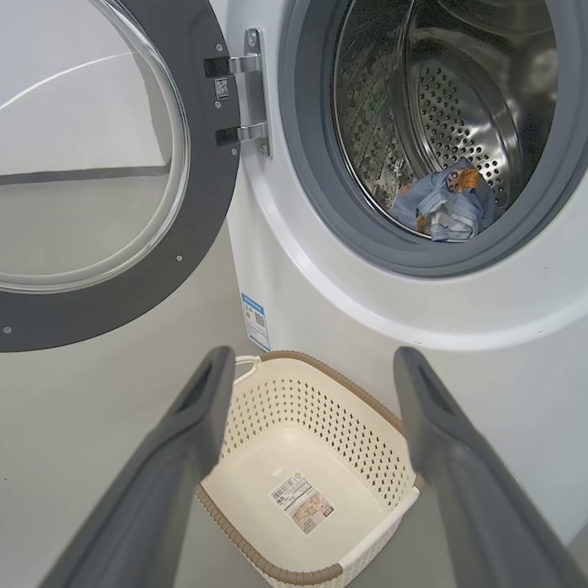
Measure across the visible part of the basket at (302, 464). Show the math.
Real span ≈ 23.3 cm
Edges: (242, 553), (355, 386)
Apparent span = √((355 - 242)² + (553 - 386)²) = 202 px
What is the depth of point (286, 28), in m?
0.399
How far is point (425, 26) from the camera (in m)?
0.583
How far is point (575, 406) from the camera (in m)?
0.332
